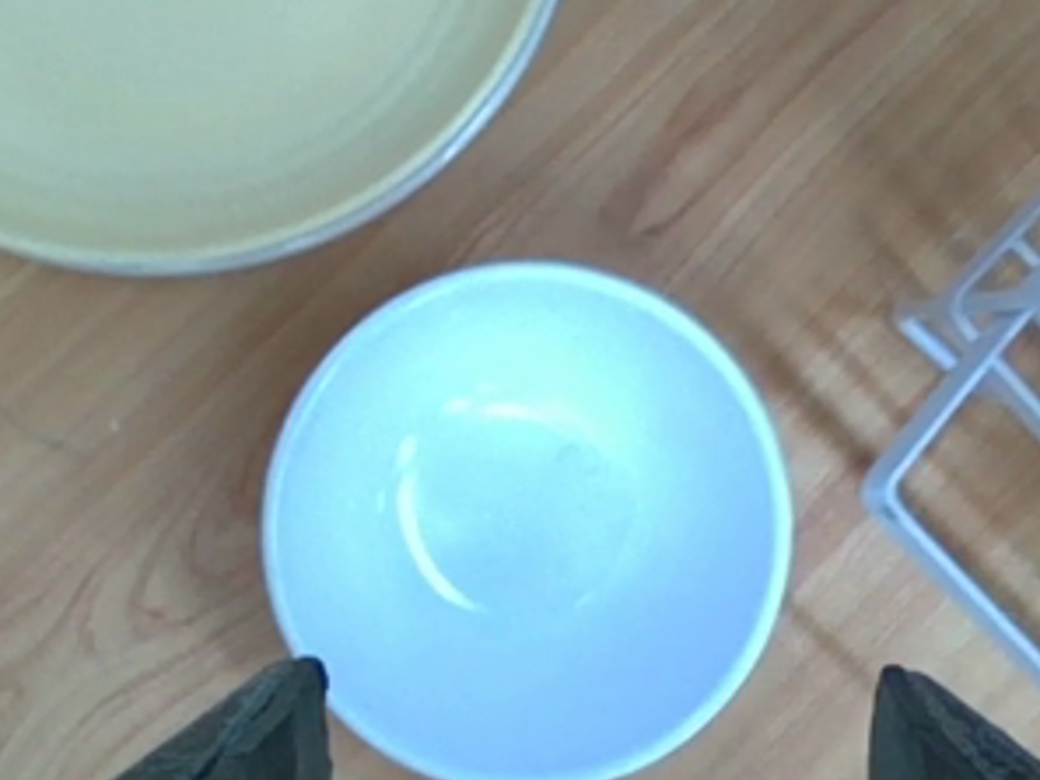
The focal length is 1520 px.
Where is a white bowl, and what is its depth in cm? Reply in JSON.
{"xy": [527, 491], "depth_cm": 37.8}
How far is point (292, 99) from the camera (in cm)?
35.9
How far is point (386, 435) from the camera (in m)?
0.356
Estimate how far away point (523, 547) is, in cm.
37.8
